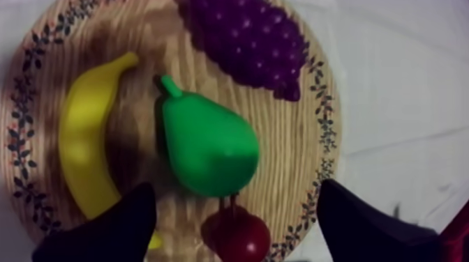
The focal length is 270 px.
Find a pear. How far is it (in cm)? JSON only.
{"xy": [212, 142], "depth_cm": 17.4}
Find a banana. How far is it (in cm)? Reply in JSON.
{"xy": [93, 90], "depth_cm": 16.6}
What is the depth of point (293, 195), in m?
0.267
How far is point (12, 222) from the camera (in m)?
0.164
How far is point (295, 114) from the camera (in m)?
0.265
